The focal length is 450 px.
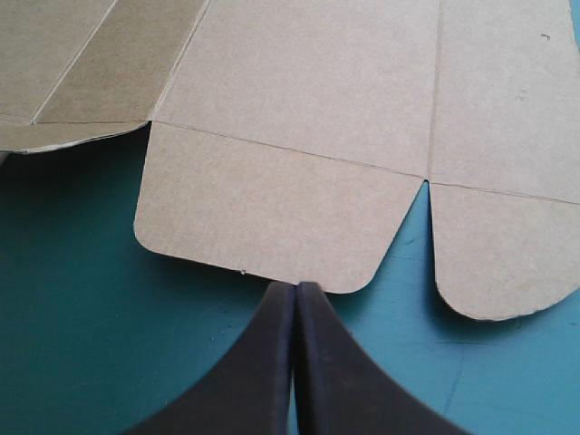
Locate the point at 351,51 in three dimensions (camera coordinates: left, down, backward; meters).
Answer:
(-0.049, -0.115, -0.355)

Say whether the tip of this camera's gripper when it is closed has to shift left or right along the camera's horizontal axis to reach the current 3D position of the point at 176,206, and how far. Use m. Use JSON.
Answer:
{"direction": "left", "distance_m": 0.073}

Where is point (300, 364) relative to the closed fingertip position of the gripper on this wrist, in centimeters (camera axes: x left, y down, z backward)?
(-0.1, 0.2, 3.0)

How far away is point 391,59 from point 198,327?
0.787 ft

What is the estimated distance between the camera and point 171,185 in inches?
11.63

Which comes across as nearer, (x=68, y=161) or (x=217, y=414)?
(x=217, y=414)

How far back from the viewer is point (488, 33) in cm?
35.2

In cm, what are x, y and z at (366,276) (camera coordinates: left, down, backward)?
(-4.4, 4.6, -25.4)

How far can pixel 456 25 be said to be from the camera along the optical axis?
0.36 meters

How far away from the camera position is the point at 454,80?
1.082ft

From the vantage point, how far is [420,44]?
1.155 ft

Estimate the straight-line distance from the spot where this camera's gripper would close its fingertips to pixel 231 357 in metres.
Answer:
0.04

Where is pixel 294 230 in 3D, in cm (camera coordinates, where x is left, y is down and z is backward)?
(-0.4, 2.1, -27.1)

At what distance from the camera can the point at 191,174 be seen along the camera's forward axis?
30.0cm

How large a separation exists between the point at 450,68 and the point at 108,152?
0.850 ft

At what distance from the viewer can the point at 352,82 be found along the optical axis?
336 millimetres

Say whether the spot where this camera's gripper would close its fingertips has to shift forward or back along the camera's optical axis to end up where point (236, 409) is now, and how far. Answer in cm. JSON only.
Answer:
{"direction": "back", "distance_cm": 5.8}

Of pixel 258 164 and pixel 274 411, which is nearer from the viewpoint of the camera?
pixel 274 411

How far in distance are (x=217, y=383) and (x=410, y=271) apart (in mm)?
206

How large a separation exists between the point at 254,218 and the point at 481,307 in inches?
5.41

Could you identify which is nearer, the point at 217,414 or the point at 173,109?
the point at 217,414

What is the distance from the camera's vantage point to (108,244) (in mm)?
285

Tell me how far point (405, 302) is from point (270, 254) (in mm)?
81

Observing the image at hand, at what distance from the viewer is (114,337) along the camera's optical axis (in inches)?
9.95

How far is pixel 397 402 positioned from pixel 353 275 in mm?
189
